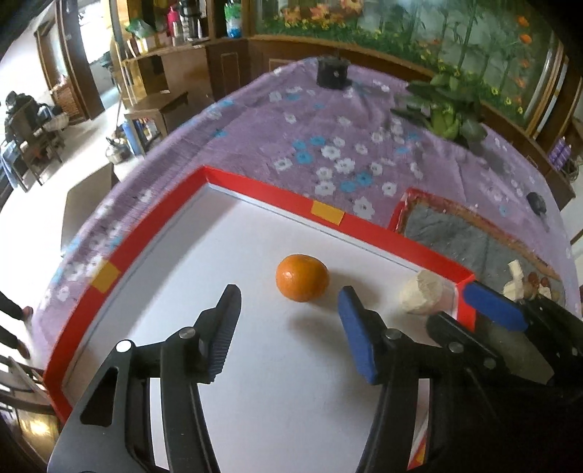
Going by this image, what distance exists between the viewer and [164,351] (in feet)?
0.208

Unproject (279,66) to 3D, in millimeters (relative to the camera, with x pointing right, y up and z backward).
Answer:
(-55, 992, -1022)

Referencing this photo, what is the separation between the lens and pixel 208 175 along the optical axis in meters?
0.197

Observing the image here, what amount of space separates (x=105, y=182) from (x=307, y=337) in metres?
0.842

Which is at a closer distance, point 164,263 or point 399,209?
point 164,263

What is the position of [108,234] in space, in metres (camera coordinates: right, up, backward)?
(-0.184, 0.003, -0.176)

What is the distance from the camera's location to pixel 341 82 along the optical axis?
35.2 centimetres

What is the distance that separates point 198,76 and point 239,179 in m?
1.376

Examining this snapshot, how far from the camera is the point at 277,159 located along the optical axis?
0.780 feet

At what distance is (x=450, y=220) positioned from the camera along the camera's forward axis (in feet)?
0.629

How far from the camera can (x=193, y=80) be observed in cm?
107.0

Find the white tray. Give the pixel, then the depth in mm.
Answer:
(254,364), 122 mm

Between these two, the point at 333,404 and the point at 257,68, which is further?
the point at 257,68

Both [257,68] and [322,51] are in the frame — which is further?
[257,68]

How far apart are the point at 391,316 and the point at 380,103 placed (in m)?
0.384

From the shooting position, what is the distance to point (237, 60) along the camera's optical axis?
1.008 meters

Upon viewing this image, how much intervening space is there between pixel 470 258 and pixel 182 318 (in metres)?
0.262

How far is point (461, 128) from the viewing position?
0.824 ft
